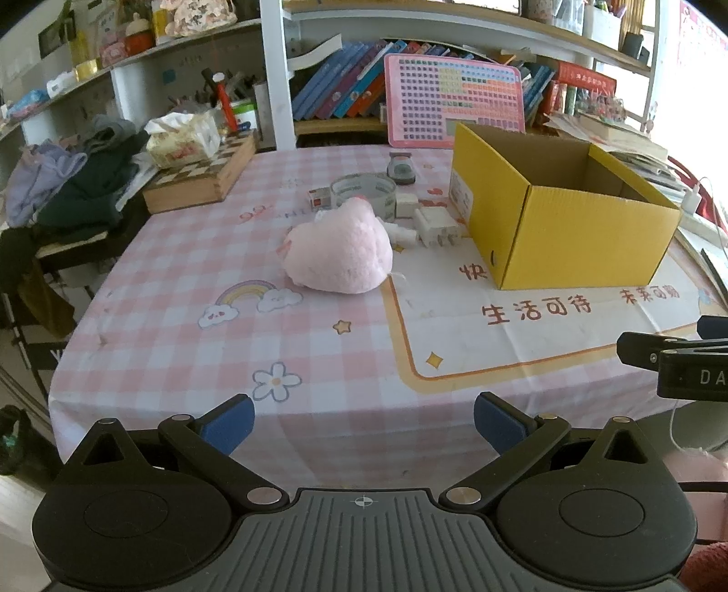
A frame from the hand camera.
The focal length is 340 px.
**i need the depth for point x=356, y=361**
274 millimetres

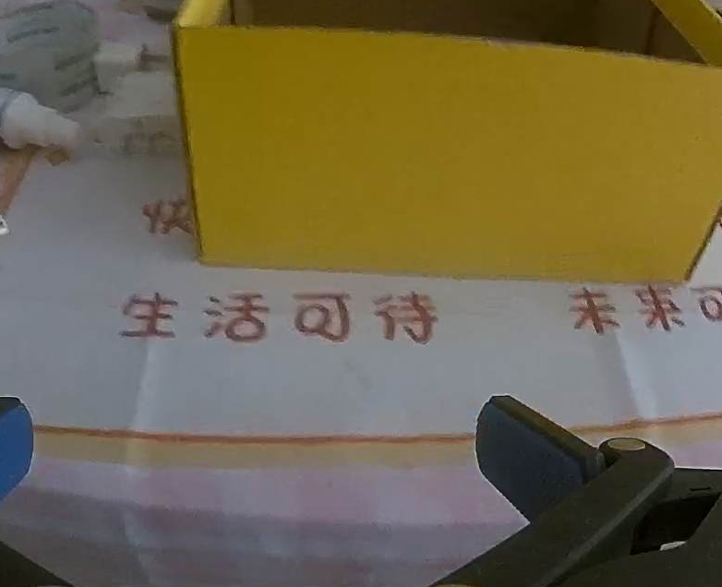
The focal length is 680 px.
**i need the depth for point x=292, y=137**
258 millimetres

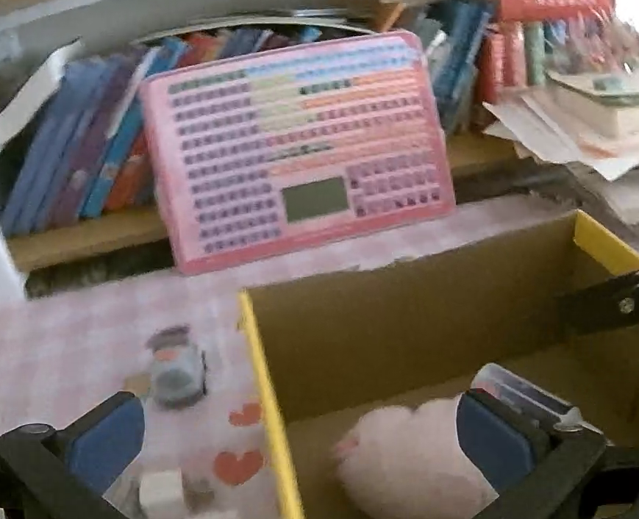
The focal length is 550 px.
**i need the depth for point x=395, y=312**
345 millimetres

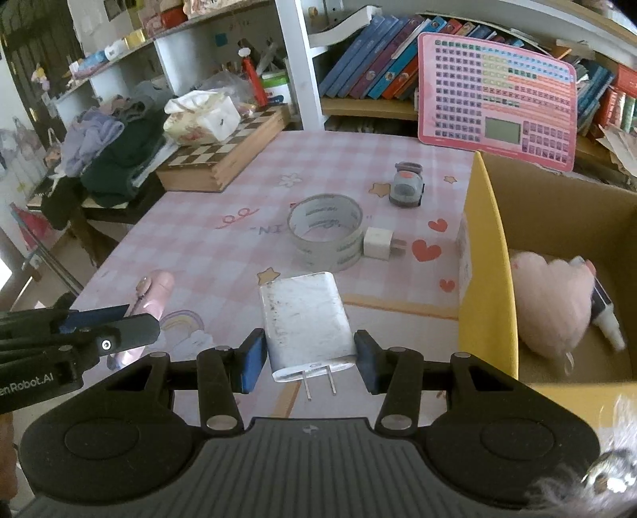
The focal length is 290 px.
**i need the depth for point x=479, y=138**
426 millimetres

